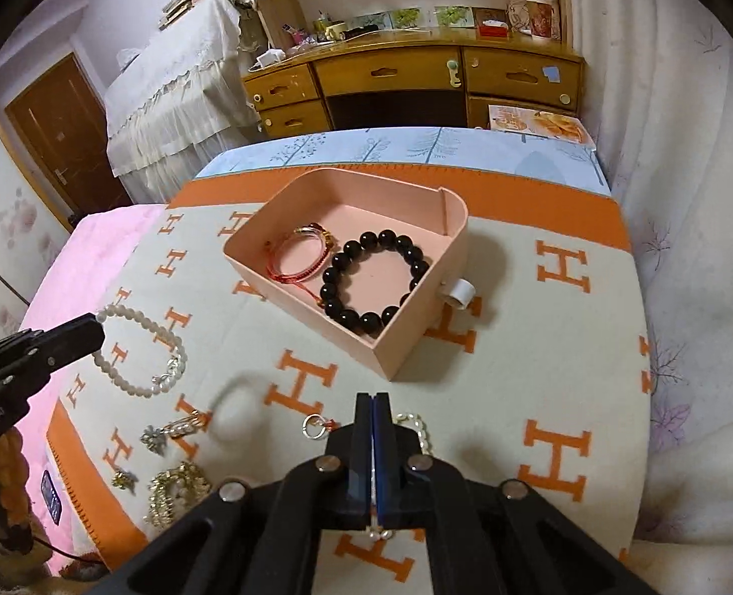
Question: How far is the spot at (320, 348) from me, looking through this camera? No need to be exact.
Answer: That's 22 cm.

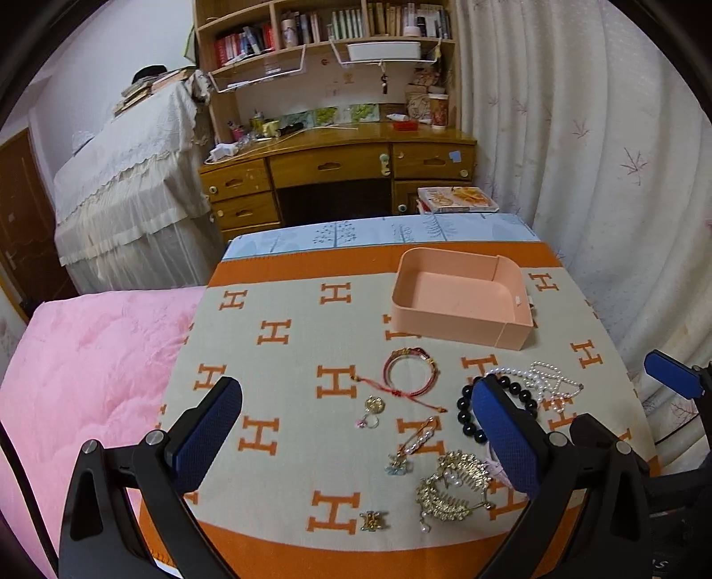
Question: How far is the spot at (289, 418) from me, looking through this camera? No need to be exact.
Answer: That's 28 cm.

